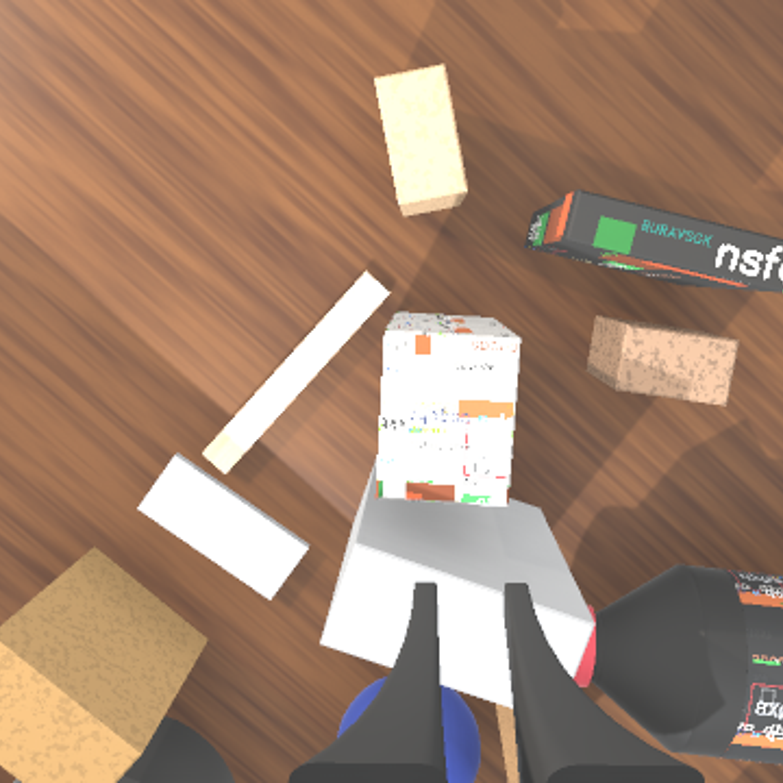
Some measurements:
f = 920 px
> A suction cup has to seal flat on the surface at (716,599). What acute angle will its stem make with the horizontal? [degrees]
29
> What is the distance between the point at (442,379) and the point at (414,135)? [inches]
3
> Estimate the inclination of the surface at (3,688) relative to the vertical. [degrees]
90
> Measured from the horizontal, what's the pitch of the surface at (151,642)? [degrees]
90
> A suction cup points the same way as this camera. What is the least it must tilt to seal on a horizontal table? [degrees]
8
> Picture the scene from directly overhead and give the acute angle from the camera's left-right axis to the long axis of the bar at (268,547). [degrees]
36
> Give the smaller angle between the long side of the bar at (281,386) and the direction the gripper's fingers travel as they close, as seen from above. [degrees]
48
